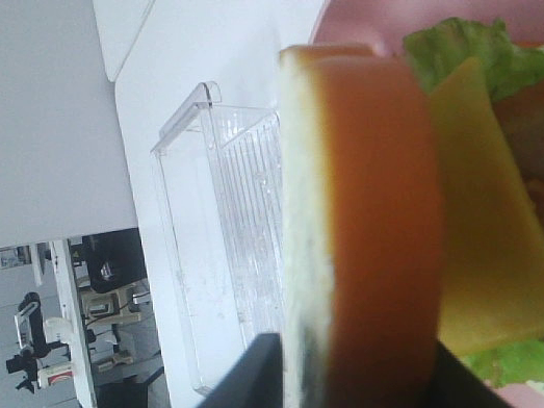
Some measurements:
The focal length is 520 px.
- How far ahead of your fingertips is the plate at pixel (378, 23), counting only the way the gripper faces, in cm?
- approximately 12.1cm
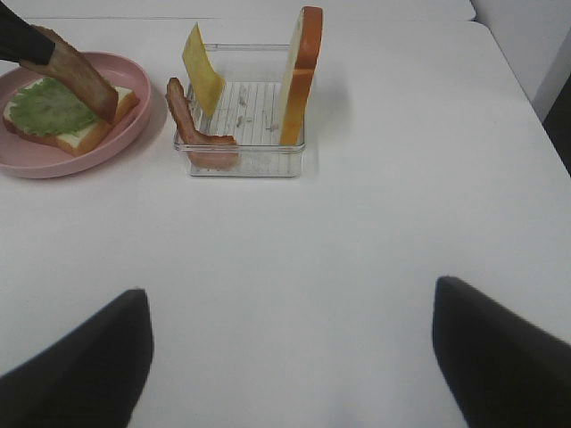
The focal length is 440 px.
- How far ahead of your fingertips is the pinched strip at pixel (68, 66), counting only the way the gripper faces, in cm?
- approximately 36.5cm
